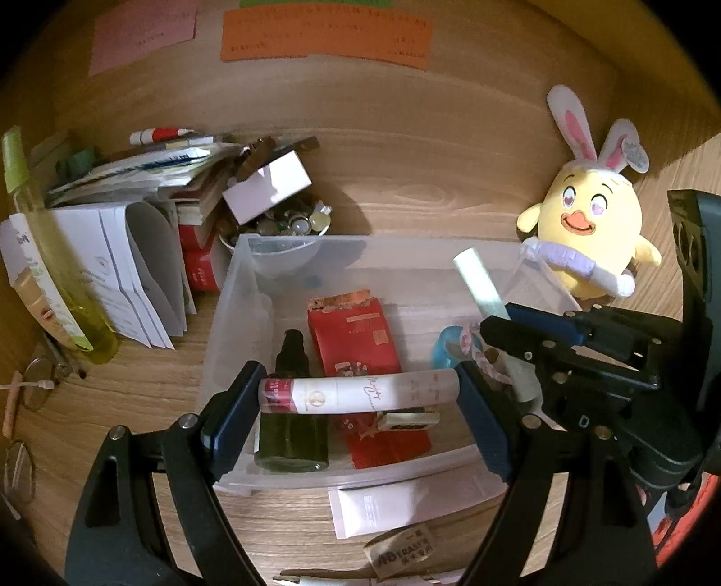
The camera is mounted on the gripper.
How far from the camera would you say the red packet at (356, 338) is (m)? 0.195m
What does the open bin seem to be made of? Translucent plastic
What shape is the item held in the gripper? A long, thin cylinder
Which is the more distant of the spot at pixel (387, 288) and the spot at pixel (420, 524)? the spot at pixel (387, 288)
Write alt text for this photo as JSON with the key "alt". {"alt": "A black gripper holds a slim white and red tube over a clear bin of small items on a wooden shelf, with a yellow plush toy wearing bunny ears nearby."}
